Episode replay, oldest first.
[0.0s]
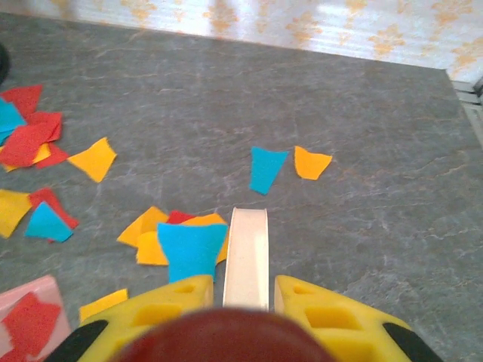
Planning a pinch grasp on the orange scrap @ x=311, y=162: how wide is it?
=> 4.0cm
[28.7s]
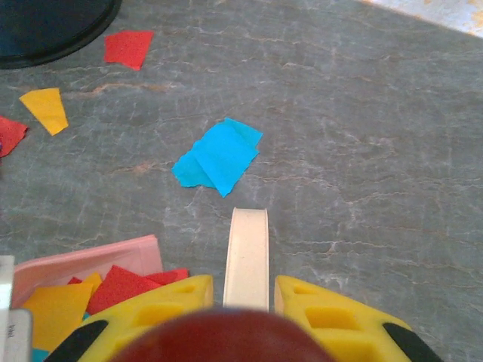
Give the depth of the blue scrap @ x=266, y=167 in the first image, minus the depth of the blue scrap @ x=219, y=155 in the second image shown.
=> 7.2cm
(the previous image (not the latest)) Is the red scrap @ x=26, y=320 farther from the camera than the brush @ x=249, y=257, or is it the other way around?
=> the red scrap
